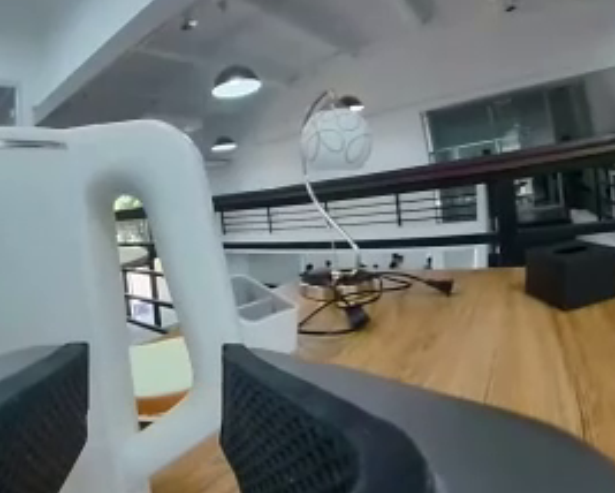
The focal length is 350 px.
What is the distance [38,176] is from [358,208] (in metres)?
7.237

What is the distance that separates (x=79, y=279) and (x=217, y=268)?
6.3 cm

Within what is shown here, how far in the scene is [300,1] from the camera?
425.5 cm

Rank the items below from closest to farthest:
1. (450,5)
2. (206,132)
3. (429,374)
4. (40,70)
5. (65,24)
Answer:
(429,374) < (65,24) < (40,70) < (450,5) < (206,132)

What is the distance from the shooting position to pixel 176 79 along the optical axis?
5.432 meters

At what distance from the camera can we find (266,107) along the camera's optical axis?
751.3 centimetres

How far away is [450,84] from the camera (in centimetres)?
598.1

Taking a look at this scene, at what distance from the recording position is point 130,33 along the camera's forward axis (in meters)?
1.779

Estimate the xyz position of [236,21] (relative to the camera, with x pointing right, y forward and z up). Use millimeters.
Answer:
(-788, 4323, 3168)

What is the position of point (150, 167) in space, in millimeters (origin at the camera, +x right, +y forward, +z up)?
(-64, 135, 33)

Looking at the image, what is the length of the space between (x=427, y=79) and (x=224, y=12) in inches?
150.10

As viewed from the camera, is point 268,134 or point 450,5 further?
point 268,134

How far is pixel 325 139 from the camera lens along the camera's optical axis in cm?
62.6

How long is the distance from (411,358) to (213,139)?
7.852m

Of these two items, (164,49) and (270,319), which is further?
(164,49)

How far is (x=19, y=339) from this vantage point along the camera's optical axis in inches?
4.46

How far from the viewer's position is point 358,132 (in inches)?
25.46

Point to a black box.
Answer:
(576, 275)
